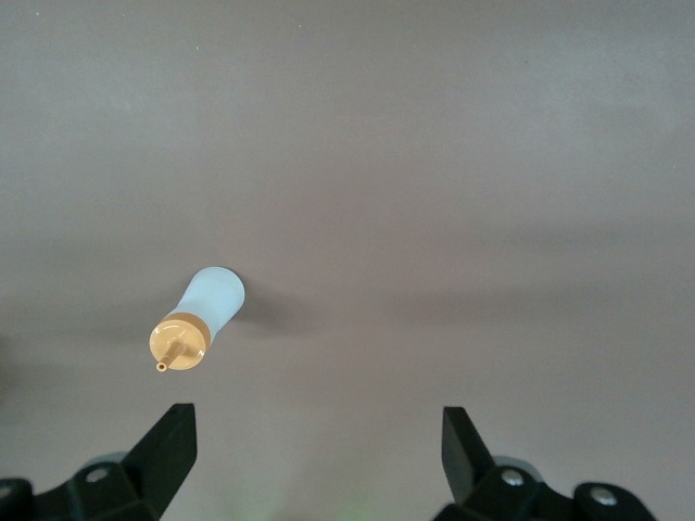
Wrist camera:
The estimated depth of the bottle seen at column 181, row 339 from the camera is thirty-nine centimetres.
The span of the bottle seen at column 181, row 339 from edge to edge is five centimetres.
